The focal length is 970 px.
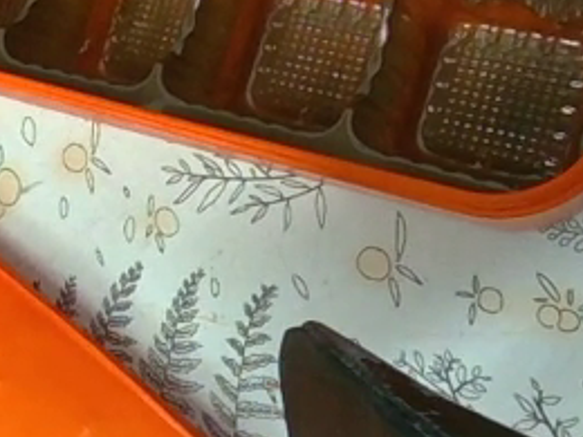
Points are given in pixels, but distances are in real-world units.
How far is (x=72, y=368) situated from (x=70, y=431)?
0.018m

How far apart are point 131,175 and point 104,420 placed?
0.068 metres

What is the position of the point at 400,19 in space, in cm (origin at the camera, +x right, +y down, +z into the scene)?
(2.2, -4.3, 22.0)

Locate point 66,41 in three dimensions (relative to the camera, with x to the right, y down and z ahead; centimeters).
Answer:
(-6.0, -4.7, 25.2)

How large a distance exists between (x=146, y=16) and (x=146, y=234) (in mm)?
59

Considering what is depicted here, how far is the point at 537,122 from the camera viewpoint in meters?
0.236

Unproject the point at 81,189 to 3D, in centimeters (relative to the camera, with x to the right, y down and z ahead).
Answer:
(-6.0, -0.8, 27.1)

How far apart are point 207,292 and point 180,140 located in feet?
0.195

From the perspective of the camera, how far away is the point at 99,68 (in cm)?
26.3

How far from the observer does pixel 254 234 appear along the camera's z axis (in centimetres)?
25.7

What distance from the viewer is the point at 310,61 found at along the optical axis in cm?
25.2

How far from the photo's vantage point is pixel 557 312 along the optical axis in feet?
0.780

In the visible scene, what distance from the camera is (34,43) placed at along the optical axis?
240 mm

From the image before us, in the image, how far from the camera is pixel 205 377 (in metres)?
0.259

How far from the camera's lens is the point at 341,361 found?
12.5cm

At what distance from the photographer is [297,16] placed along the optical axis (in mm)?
253

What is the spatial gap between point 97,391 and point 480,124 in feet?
0.392

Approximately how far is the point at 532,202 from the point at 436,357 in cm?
7.0
